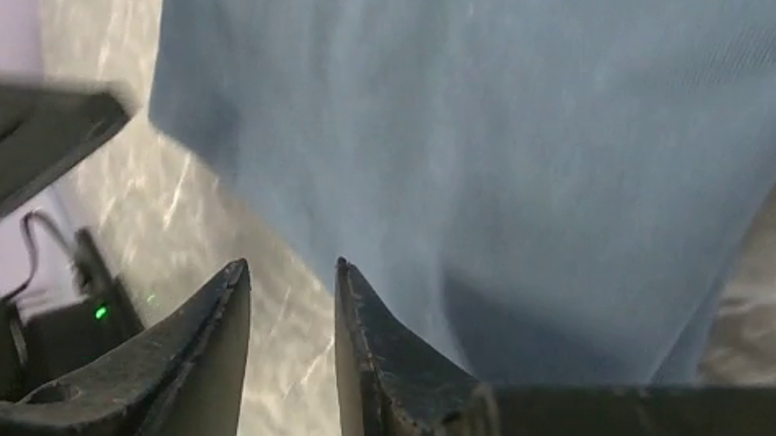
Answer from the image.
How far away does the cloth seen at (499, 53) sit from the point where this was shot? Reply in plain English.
I'd say 16 centimetres.

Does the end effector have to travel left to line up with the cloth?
No

